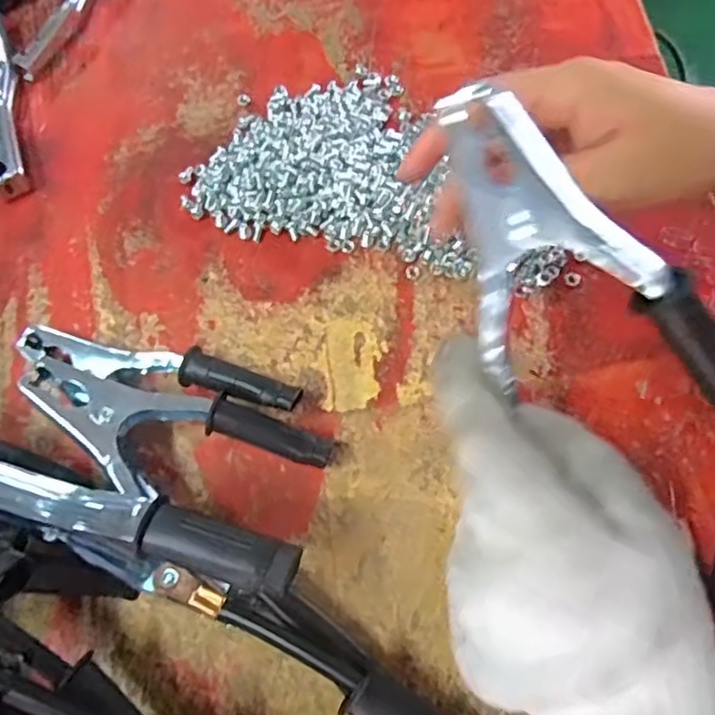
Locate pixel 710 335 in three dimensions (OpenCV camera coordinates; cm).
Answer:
(11.3, -0.7, 20.2)

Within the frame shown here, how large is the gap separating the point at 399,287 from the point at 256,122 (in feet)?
0.46

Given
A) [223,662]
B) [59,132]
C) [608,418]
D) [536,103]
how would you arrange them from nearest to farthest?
[536,103]
[223,662]
[608,418]
[59,132]

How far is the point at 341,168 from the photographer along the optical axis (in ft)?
1.14

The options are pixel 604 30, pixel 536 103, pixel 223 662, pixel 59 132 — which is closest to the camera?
pixel 536 103

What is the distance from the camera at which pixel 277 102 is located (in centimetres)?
37.6

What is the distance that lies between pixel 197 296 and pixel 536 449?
0.692ft

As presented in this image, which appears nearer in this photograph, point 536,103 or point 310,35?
point 536,103

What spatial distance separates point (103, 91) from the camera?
0.38 m

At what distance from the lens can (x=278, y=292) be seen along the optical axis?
343mm

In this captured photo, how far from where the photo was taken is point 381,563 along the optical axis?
301 millimetres

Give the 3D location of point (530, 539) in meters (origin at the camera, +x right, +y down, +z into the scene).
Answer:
(0.052, 0.055, 0.190)

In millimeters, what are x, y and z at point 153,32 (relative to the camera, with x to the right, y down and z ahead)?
(-139, -222, 400)

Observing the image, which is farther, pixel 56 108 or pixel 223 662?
pixel 56 108

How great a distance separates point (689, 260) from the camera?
0.36 metres

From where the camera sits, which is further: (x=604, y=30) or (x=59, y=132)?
(x=604, y=30)

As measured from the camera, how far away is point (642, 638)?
0.606 ft

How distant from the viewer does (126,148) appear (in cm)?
37.0

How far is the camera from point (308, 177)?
0.35m

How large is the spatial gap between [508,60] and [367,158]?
0.13 m

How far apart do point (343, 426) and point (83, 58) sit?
0.982 feet

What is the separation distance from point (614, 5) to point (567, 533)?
392mm

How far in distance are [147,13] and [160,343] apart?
0.808ft
